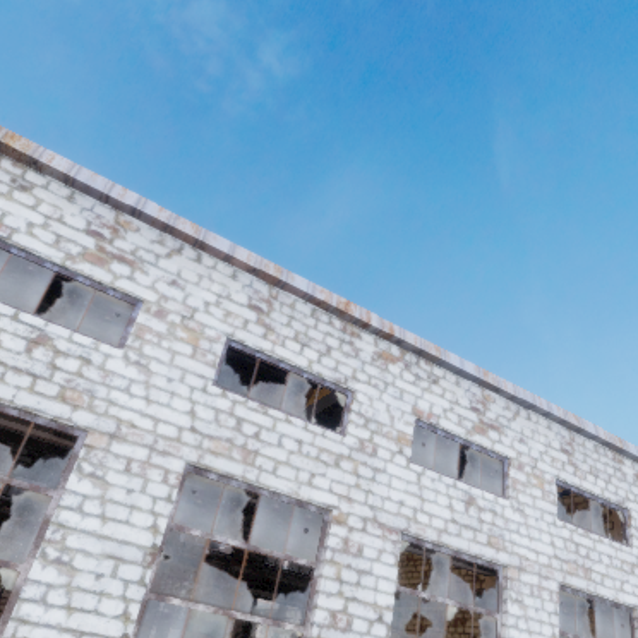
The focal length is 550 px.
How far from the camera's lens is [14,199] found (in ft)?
31.9

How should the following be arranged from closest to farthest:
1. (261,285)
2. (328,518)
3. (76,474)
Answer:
1. (76,474)
2. (328,518)
3. (261,285)

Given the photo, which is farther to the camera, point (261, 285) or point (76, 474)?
point (261, 285)

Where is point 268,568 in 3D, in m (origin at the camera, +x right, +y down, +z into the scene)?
(-2.53, 12.80, 26.97)

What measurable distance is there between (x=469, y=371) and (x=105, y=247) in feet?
27.2

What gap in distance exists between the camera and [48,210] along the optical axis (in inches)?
391

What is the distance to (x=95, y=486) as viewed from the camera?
8.34m

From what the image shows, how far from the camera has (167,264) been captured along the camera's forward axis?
10.6 metres

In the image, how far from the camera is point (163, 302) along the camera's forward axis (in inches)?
402

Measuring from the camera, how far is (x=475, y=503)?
1172 centimetres

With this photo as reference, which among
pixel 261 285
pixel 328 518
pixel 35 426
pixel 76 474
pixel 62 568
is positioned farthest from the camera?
pixel 261 285

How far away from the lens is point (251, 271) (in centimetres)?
1133

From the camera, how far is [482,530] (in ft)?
37.7

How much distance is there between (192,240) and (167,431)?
3761 millimetres

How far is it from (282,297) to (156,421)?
373 centimetres

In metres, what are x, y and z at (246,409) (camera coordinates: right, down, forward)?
(-1.32, 1.71, 10.08)

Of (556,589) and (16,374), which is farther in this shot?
(556,589)

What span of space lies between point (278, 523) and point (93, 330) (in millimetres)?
16865

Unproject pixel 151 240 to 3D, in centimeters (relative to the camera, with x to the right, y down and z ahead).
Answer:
(-310, -139, 1065)

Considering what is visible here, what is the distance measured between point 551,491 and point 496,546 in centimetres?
251

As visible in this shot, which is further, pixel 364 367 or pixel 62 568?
pixel 364 367

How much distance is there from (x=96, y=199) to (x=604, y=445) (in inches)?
548

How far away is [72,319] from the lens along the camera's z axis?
50.7ft
